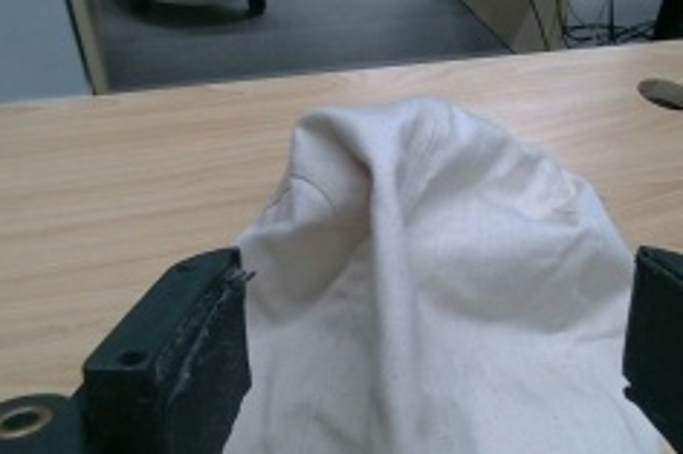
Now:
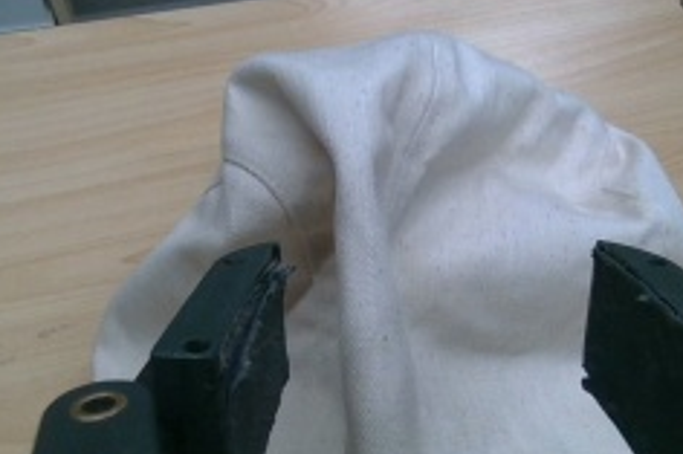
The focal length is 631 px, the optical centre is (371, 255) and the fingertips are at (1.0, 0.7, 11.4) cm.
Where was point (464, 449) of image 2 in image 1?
[451, 377]
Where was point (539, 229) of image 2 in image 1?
[506, 229]
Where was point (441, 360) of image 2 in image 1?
[436, 316]
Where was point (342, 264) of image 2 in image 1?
[376, 246]
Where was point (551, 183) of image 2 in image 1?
[518, 206]
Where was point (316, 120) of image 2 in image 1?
[359, 146]
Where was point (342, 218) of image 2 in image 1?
[376, 213]
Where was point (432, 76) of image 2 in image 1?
[434, 124]
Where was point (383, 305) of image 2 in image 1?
[401, 275]
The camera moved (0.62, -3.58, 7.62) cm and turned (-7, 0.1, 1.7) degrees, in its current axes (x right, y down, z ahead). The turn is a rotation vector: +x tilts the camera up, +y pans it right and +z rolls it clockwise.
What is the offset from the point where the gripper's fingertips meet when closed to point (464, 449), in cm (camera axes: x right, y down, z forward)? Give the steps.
In image 1: (451, 377)
Lens distortion: small
Without the rotation = (451, 377) rotated by (7, -0.1, -1.7) degrees = (451, 296)
Disparity in y = 296 - 449 = -153 px
Pixels from centre = 296 - 255 = 41 px
Depth = (focal length · move down - pixels from centre · move ahead) / disparity = (631 · (-3.58) - 41 · 7.62) / (-153) = (-2258.98 - 312.42) / (-153) = -2571.4 / (-153) = 16.8 cm
Right of the camera = (x - centre x) · depth / focal length = (464 - 371) · 16.8 / 631 = 2.5 cm
Down from the camera = (y - centre y) · depth / focal length = (449 - 255) · 16.8 / 631 = 5.2 cm
Offset = (right, down, depth) - fingertips = (2.5, 5.2, 16.8) - (1.0, 0.7, 11.4) = (1.5, 4.5, 5.4) cm
Between the fingers? no
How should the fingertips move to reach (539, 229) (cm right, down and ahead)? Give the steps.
In image 1: (506, 229)
Lens distortion: small
Without the rotation = (506, 229) rotated by (7, -0.1, -1.7) degrees = (505, 147)
Disparity in y = 147 - 229 = -82 px
Pixels from centre = 147 - 255 = -108 px
Depth = (focal length · move down - pixels from centre · move ahead) / disparity = (631 · (-3.58) - (-108) · 7.62) / (-82) = (-2258.98 - (-822.96)) / (-82) = -1436.02 / (-82) = 17.5 cm
Right of the camera = (x - centre x) · depth / focal length = (539 - 371) · 17.5 / 631 = 4.7 cm
Down from the camera = (y - centre y) · depth / focal length = (229 - 255) · 17.5 / 631 = -0.7 cm
Offset = (right, down, depth) - fingertips = (4.7, -0.7, 17.5) - (1.0, 0.7, 11.4) = (3.7, -1.4, 6.1) cm
Between the fingers? no
